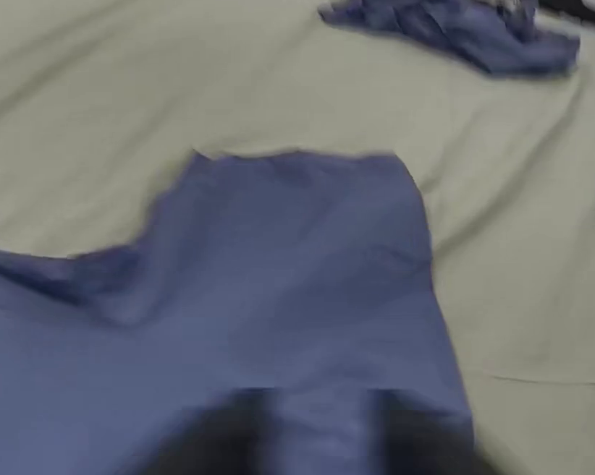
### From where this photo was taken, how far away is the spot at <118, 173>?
11.4 inches

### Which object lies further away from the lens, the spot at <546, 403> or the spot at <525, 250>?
the spot at <525, 250>

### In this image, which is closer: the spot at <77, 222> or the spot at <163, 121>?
the spot at <77, 222>

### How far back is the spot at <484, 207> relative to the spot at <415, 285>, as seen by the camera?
1.8 inches

